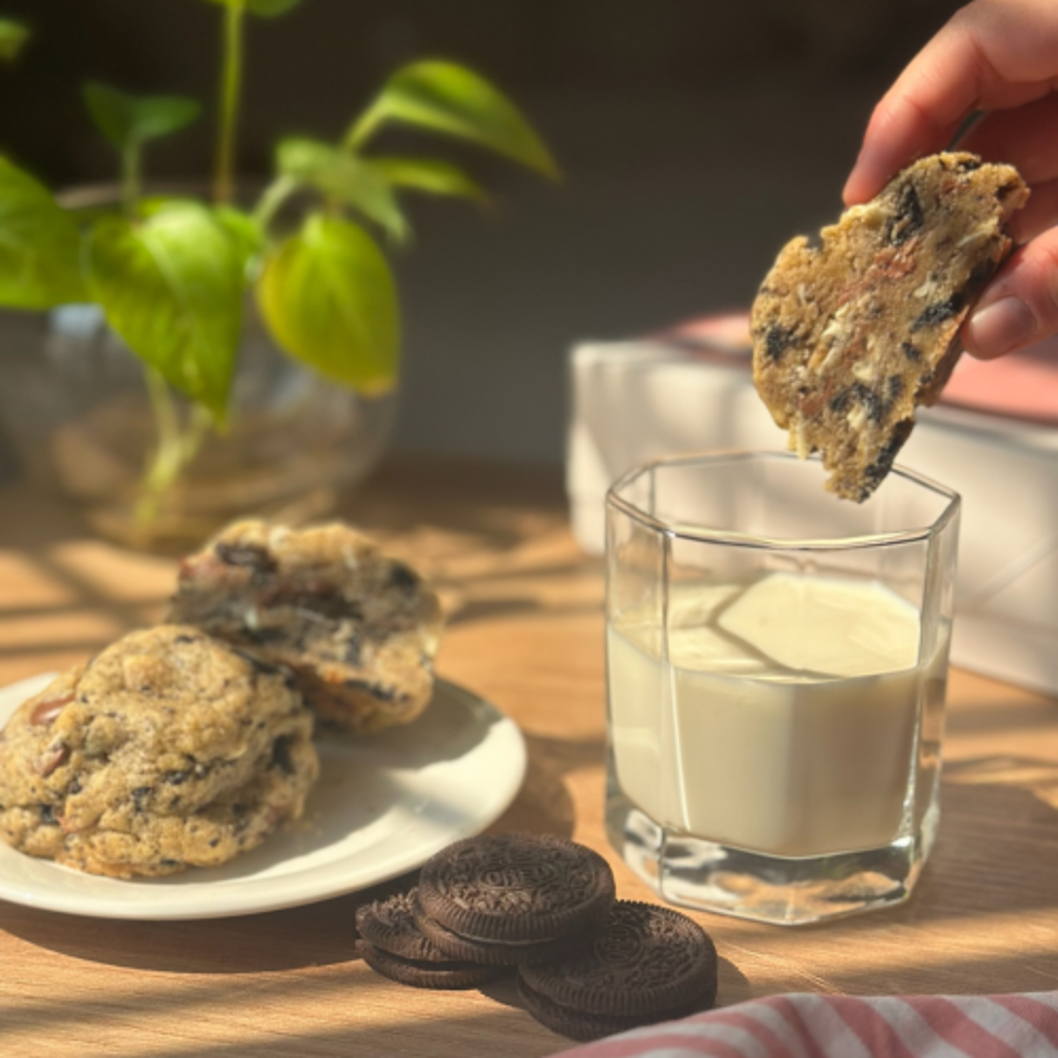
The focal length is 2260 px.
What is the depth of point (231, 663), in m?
0.57
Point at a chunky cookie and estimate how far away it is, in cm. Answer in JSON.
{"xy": [879, 312], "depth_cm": 53.1}
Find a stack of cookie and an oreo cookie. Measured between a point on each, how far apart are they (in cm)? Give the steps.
Stack of cookie: at (542, 936), depth ~ 51.0 cm
Oreo cookie: at (625, 974), depth ~ 50.7 cm
Offset across the image ~ 2.0 cm
Depth offset = 51.0 - 50.7 = 0.3 cm
Total distance = sqrt(offset across the image**2 + depth offset**2) = sqrt(2.0**2 + 0.3**2) = 2.0 cm
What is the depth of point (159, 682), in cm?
56.9
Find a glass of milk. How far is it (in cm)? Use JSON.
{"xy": [777, 682], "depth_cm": 54.2}
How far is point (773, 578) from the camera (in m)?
0.59
